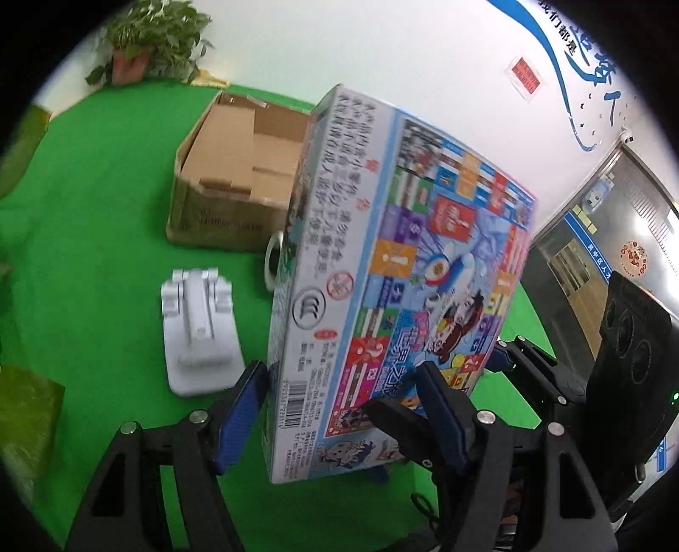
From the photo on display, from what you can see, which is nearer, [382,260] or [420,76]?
[382,260]

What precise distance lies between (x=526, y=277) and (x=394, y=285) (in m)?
2.725

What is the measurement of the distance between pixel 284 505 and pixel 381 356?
0.156 m

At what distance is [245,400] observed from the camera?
0.088m

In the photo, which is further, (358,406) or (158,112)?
(158,112)

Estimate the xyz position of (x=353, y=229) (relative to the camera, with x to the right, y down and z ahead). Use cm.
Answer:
(0.4, -2.1, 8.6)

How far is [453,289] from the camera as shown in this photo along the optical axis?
112mm

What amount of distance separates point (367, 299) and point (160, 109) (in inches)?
26.90

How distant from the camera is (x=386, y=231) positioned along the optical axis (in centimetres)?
9.0

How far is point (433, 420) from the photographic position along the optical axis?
0.085 metres

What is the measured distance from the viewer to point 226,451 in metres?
0.063

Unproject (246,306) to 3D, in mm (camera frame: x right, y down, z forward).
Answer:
(-90, 14, 238)

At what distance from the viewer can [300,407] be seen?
10.4cm

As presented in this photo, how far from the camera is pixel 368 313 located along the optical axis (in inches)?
3.95

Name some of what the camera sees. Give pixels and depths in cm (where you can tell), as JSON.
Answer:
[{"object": "colourful board-game box", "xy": [395, 276], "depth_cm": 9.9}, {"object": "tape roll", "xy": [272, 261]}, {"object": "open cardboard box", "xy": [238, 170], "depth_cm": 24.3}, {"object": "white plastic stand", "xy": [197, 327], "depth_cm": 17.9}]

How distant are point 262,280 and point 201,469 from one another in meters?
0.225

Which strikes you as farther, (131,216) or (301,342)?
(131,216)

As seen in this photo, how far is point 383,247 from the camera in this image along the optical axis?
0.303 ft
